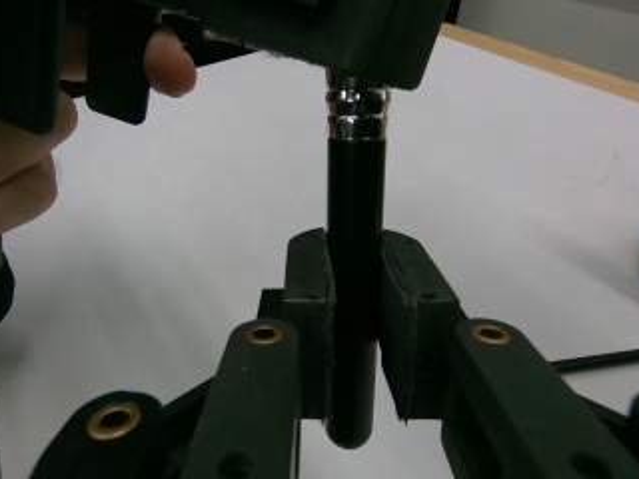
From the camera's point of view, is the surface at 432,290 more than 3 centimetres away?
Yes
From the camera's point of view, is the surface at 312,208 more than 15 centimetres away?
Yes
From the camera's point of view, is the surface at 250,436 more than 7.3 centimetres away?
No
From the camera's point of view, is the surface at 266,244 more than 14 centimetres away?
Yes
From the camera's point of view, is the surface at 78,204 more than 15 centimetres away?
Yes
From the camera's point of view, is the surface at 472,284 more than 60 centimetres away?
No
